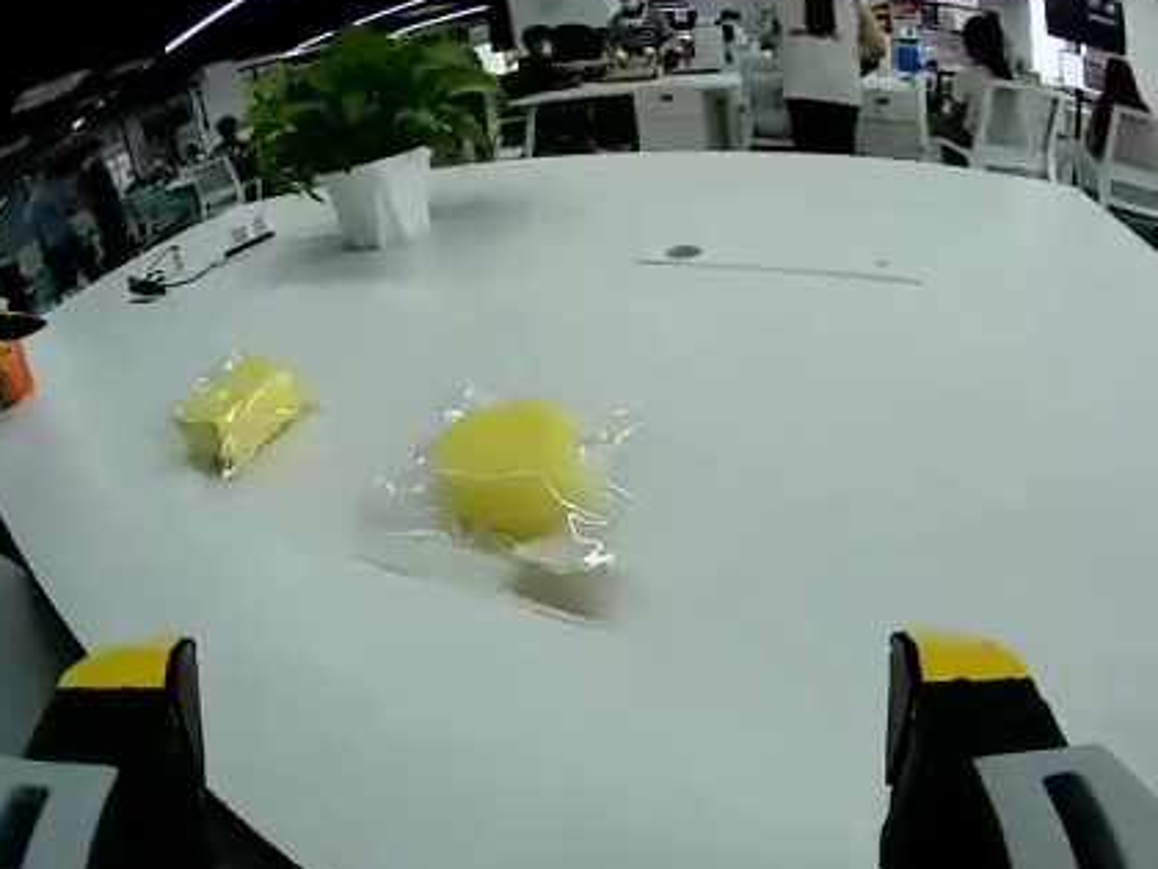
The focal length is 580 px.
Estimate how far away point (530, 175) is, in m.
1.062
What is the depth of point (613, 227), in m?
0.696
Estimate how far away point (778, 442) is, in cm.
32.1
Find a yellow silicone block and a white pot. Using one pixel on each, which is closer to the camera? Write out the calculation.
Yellow silicone block: pixel (505, 467), depth ≈ 28.6 cm
White pot: pixel (379, 200), depth ≈ 75.8 cm
Compare the depths: 28.6 < 75.8
Answer: yellow silicone block
